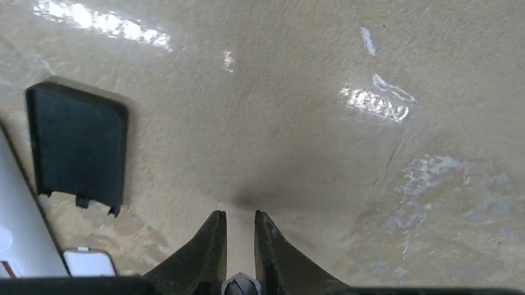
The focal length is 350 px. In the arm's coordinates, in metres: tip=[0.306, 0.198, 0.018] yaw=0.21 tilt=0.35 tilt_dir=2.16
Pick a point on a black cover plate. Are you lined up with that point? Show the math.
Black cover plate: pixel (79, 125)
Going straight down, the gripper lands at: (245, 203)
Gap right in the image ≈ -0.065 m
Gap up in the image ≈ 0.037 m
Image right, in the arm's axes = (cos(yaw), sin(yaw)) = (cos(0.21), sin(0.21)) = (0.978, 0.208)
Image up, in the arm's axes = (-sin(yaw), cos(yaw)) = (-0.208, 0.978)
Move = gap right · image right + gap up · image up = -0.065 · (0.978, 0.208) + 0.037 · (-0.208, 0.978) = (-0.071, 0.023) m
Goal = tip + move = (0.306, 0.198) + (-0.071, 0.023) = (0.235, 0.221) m
Distance to move = √((-0.071)² + 0.023²) = 0.075 m
Lined up (within 0.02 m)? 0.075 ≥ 0.02, so no
